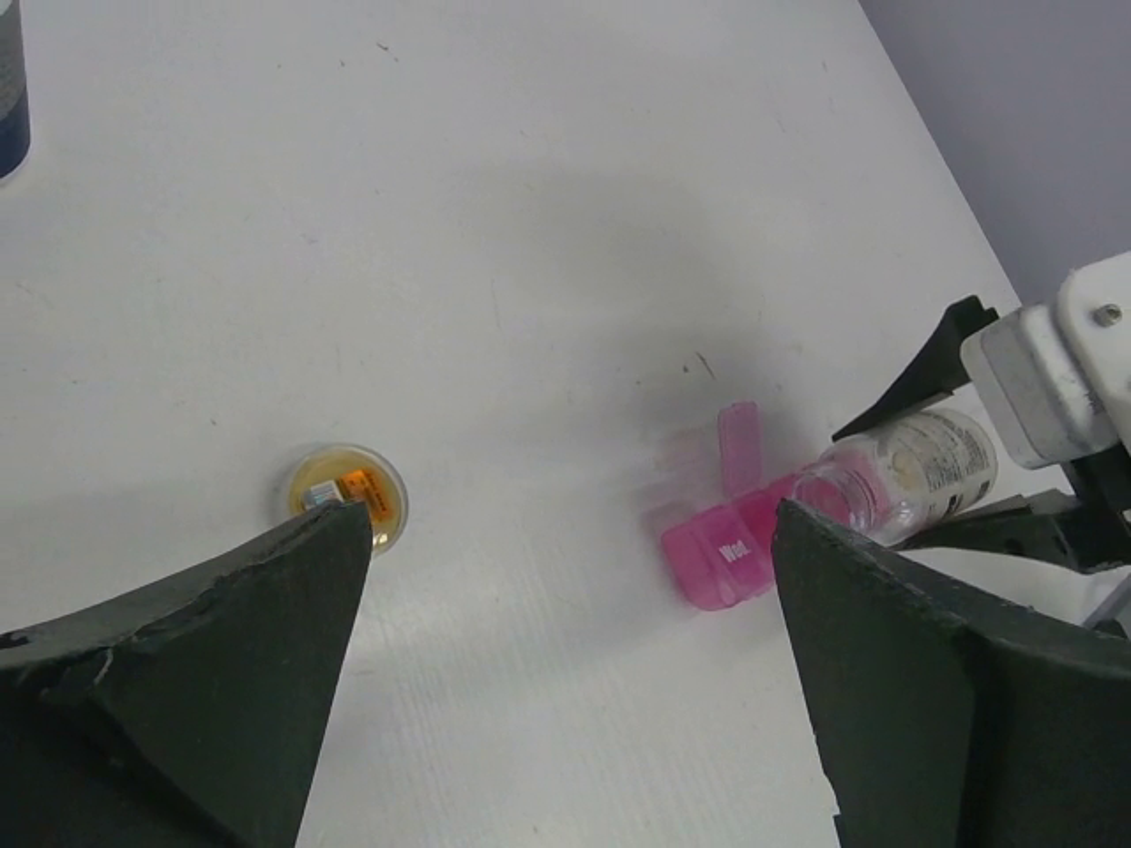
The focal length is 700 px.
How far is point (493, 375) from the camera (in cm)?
28.3
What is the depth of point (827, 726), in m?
0.115
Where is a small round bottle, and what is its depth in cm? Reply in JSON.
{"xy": [889, 481], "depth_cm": 30.0}
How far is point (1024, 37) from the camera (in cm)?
66.9
